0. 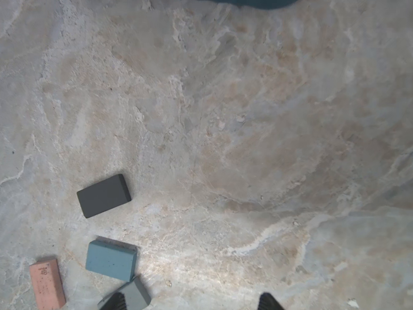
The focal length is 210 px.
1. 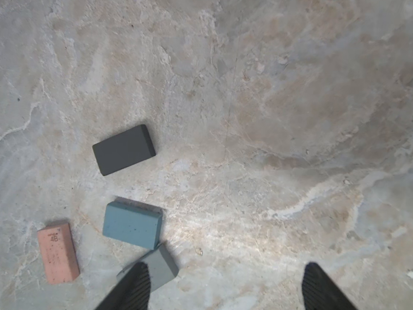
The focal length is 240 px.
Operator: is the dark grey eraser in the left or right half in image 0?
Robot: Left
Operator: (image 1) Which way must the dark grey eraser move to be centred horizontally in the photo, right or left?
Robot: Right
